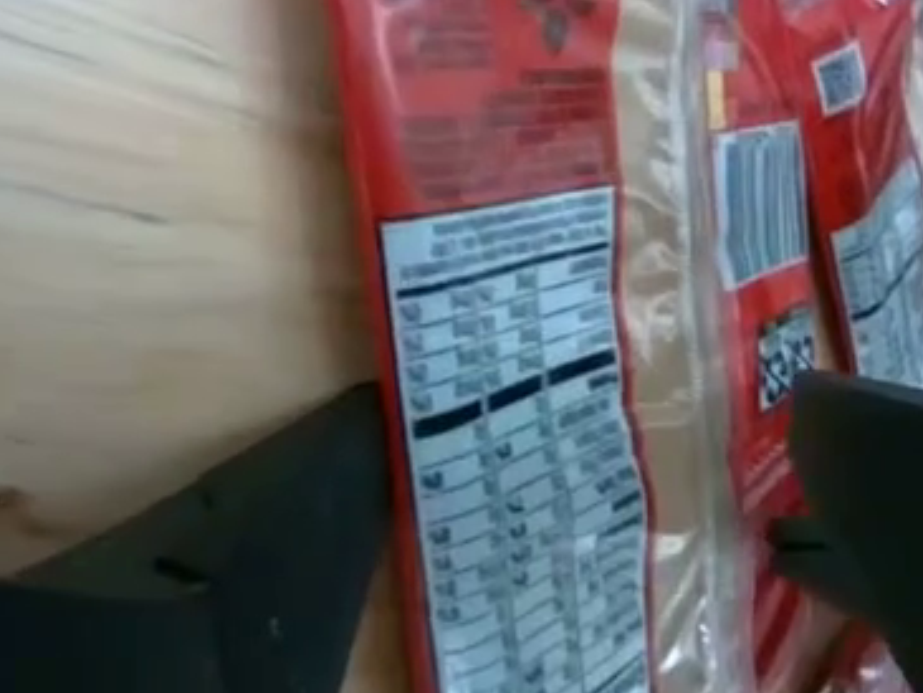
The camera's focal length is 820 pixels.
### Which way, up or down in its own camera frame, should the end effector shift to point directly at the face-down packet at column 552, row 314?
Up.

